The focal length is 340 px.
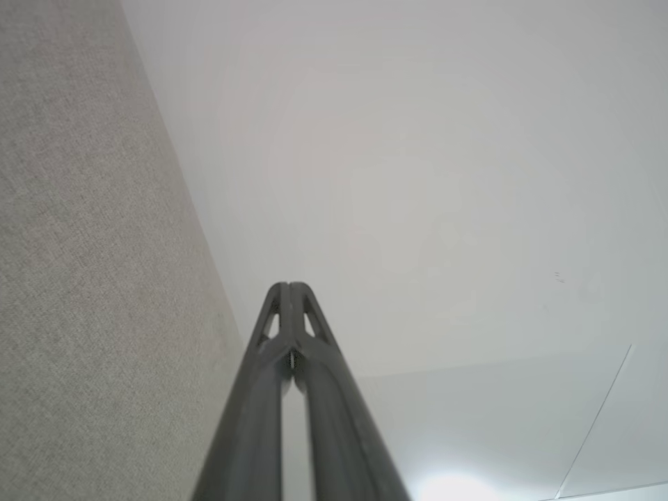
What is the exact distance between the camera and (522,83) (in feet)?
1.626

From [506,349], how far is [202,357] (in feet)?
2.178

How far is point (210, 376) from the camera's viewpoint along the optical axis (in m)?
0.317

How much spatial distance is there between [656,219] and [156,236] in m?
0.747

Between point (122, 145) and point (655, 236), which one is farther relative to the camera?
point (655, 236)

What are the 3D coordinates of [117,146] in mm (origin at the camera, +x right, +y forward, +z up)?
(-161, 236, 78)

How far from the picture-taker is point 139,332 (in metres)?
0.228

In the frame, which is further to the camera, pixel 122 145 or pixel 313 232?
pixel 313 232

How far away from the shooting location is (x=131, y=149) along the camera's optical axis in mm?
252

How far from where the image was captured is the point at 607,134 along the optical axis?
1.720 feet

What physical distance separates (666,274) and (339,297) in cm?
58.3

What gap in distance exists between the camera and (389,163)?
1.838ft

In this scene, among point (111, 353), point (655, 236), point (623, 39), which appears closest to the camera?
point (111, 353)

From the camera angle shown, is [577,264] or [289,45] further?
[577,264]

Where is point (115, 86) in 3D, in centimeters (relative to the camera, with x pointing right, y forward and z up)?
(-17.0, 24.3, 12.9)

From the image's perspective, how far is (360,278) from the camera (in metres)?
0.669

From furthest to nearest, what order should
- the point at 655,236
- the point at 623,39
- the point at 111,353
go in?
the point at 655,236, the point at 623,39, the point at 111,353

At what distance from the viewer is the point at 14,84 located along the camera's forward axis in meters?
0.155

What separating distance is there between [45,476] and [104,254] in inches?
4.86

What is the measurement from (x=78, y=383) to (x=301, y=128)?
45.4 cm

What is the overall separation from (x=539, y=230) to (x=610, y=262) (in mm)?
150

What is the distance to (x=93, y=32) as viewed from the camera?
0.747 ft

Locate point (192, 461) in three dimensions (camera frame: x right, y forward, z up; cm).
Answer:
(-11.3, 26.5, -16.9)
